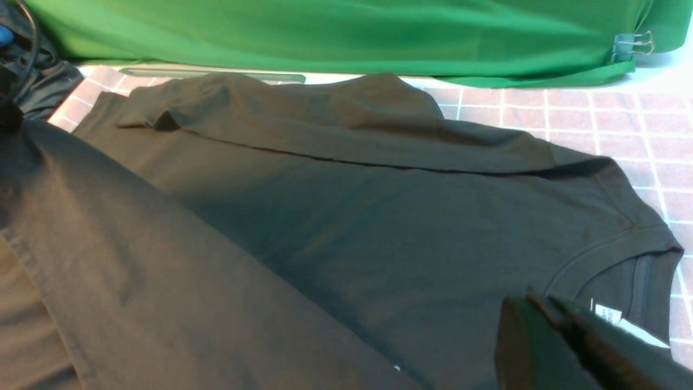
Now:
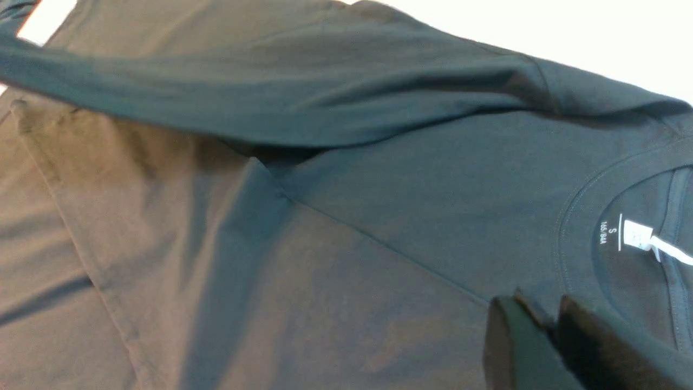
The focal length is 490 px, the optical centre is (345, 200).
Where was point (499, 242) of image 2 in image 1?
[482, 326]
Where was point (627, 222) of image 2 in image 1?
[597, 306]
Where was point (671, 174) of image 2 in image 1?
[634, 261]
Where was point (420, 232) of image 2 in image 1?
[409, 317]
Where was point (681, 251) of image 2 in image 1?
[649, 332]
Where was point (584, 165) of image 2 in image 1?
[556, 253]
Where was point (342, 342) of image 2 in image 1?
out of view
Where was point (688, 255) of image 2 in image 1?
[656, 337]
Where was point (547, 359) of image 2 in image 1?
on the gripper
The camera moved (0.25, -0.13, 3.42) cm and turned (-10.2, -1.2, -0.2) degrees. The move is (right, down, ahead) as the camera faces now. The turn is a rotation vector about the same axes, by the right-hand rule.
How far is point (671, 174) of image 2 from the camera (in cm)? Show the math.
In image 1: (634, 261)
Lens distortion: small
Without the rotation = (634, 261) rotated by (10.2, 1.2, 0.2) degrees = (646, 175)
Disparity in x = 646 - 671 = -25 px
Pixels from centre = 646 - 345 = 301 px
Depth = (focal length * move right - pixels from centre * move ahead) / disparity = (490 * 0.25 - 301 * 3.42) / (-25) = (122.5 - 1029.42) / (-25) = -906.92 / (-25) = 36.3 cm
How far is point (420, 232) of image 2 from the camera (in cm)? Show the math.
In image 1: (409, 317)
Lens distortion: small
Without the rotation = (409, 317) rotated by (10.2, 1.2, 0.2) degrees = (417, 228)
Disparity in y = 228 - 232 = -4 px, too small to triangulate
Estimated depth: about 36.6 cm
